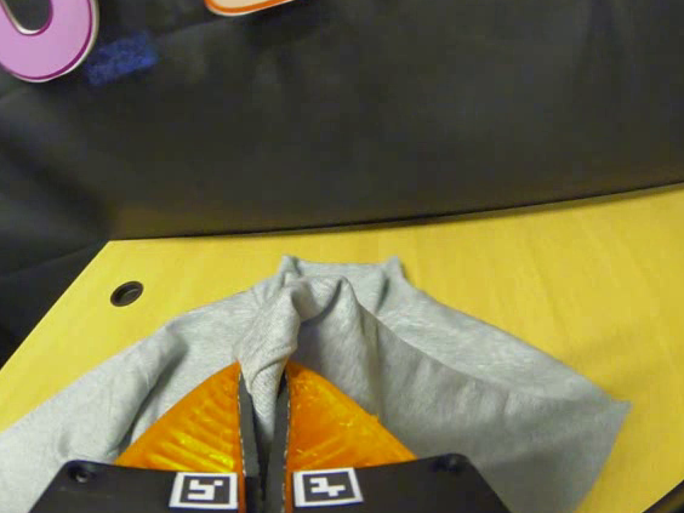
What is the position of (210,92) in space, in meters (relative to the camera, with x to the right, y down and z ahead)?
(-0.141, -0.205, 0.376)

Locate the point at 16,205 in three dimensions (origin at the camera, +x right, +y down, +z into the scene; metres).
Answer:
(-0.527, -0.075, 0.468)

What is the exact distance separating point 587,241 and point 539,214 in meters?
0.09

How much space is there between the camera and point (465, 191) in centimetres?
46.9

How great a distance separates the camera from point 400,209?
1.627ft

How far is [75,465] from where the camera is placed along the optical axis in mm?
62

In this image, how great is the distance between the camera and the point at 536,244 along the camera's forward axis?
44.3 centimetres

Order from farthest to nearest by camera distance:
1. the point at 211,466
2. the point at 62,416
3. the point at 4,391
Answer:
the point at 4,391 → the point at 62,416 → the point at 211,466

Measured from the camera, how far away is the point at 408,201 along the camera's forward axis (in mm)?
486

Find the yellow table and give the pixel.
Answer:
(638, 300)

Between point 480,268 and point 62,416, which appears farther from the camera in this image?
point 480,268

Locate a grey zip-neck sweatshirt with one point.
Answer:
(456, 391)

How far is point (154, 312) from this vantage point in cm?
45.6

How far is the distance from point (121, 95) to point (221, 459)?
1.477ft

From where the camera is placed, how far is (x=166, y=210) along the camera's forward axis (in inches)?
19.80

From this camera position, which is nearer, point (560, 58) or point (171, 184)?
point (560, 58)

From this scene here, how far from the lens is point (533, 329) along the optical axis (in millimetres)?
357

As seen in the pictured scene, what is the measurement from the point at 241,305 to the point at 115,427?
0.20 meters

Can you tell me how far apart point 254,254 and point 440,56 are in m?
0.37
